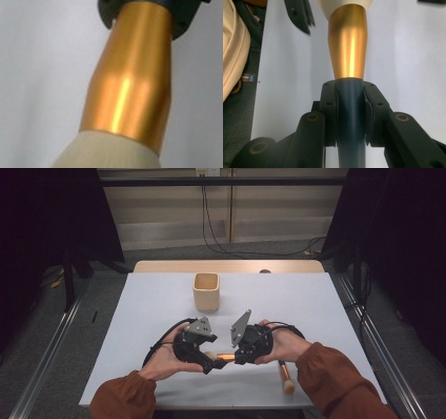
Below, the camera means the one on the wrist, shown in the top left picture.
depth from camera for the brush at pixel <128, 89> 0.103 m
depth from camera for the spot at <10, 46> 0.199 m
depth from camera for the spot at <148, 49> 0.110 m
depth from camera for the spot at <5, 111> 0.183 m
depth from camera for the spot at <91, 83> 0.110 m
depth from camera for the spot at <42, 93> 0.192 m
